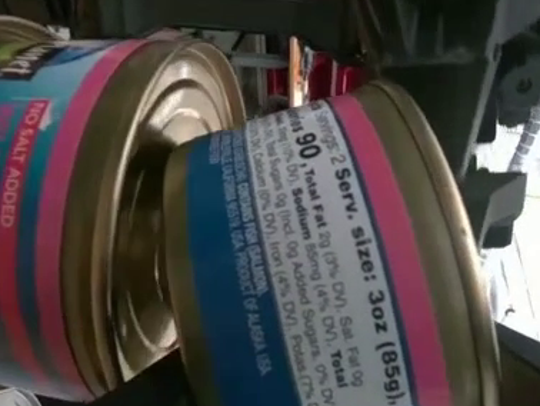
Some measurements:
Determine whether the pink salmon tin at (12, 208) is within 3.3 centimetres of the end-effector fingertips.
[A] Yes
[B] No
B
